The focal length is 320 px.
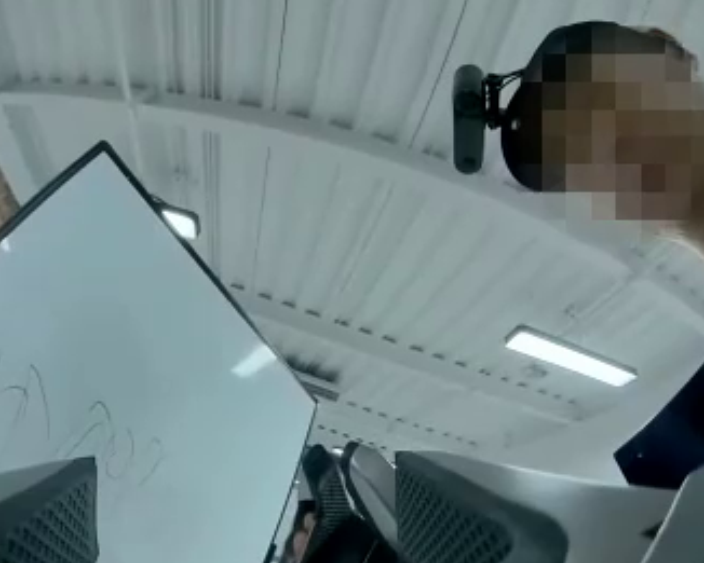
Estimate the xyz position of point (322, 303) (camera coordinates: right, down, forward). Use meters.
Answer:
(-0.252, 0.190, 2.883)

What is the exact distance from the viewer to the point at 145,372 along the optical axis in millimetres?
577

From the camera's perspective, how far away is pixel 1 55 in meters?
1.173

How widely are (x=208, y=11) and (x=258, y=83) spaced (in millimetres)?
446

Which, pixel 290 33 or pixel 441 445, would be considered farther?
pixel 441 445

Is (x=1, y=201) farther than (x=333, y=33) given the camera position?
Yes

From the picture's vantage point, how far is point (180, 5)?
1.203 m

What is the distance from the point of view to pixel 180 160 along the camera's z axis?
76.27 inches

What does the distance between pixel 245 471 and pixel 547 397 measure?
3570mm

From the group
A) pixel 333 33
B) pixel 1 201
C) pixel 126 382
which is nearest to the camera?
pixel 126 382

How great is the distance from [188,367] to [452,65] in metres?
1.639

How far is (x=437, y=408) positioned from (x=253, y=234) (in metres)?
3.100

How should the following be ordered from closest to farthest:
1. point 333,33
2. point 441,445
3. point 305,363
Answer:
point 333,33
point 305,363
point 441,445

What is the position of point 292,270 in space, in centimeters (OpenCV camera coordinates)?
(-47.6, -9.1, 262.5)

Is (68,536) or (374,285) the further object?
(374,285)

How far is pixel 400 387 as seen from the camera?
373.0 cm

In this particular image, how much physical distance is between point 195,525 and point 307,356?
9.911 ft

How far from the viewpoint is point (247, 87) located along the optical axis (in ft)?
5.082

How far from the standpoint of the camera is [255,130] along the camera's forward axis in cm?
157.0

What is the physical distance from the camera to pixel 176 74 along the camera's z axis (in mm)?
1486

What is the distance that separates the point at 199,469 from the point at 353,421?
463.3cm

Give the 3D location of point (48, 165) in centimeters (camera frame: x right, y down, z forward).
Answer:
(-247.7, -107.3, 189.6)

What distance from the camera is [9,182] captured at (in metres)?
1.632
